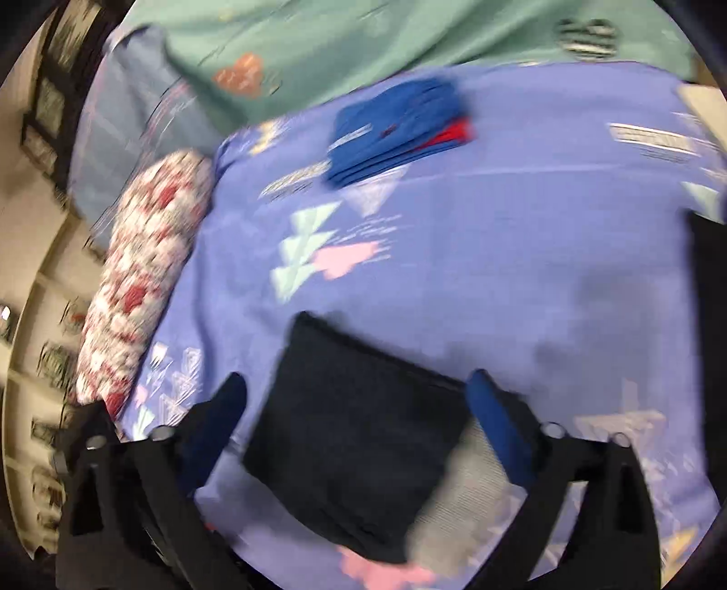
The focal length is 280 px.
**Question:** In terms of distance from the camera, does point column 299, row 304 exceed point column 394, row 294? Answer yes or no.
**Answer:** yes

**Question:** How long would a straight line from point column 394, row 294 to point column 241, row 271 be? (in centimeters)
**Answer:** approximately 28.4 centimetres

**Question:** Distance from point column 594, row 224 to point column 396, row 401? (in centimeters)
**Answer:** approximately 26.3 centimetres

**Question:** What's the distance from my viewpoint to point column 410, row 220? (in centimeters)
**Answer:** approximately 31.8 centimetres

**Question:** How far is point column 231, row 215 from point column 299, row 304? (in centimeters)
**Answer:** approximately 33.0 centimetres

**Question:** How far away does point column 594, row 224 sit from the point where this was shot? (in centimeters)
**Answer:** approximately 20.5 centimetres

